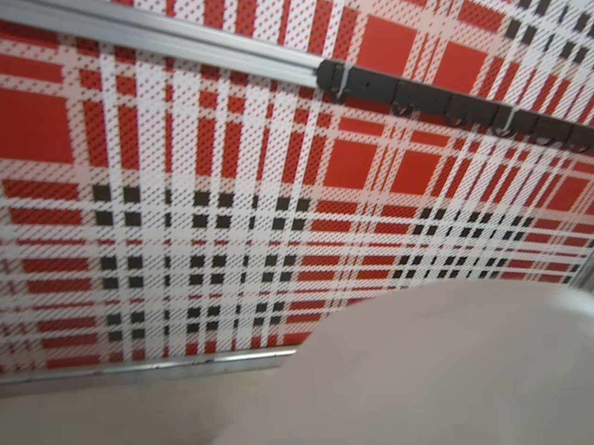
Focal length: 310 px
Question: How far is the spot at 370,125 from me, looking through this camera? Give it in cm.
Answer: 41.9 cm

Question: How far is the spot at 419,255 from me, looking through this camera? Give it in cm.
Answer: 59.1 cm

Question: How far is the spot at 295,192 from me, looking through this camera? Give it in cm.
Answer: 45.4 cm

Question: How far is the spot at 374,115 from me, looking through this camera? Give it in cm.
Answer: 41.2 cm

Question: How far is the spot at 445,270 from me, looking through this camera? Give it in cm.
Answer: 63.2 cm

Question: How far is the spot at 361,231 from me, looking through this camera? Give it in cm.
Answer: 52.5 cm

